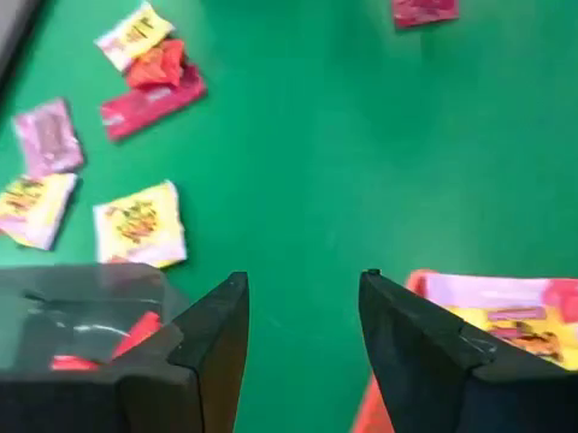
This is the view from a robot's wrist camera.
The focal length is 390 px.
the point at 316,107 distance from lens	35.1 centimeters
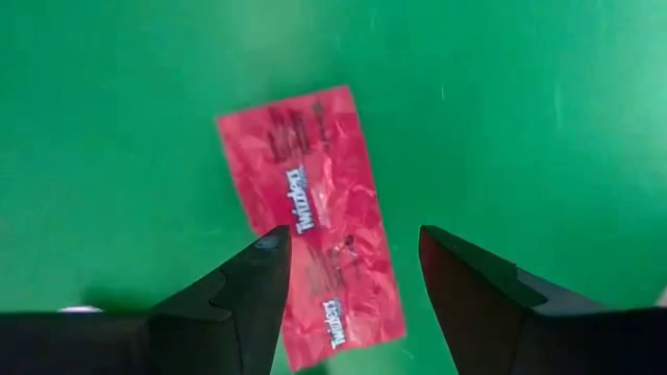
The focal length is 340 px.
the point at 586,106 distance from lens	13.5 centimeters
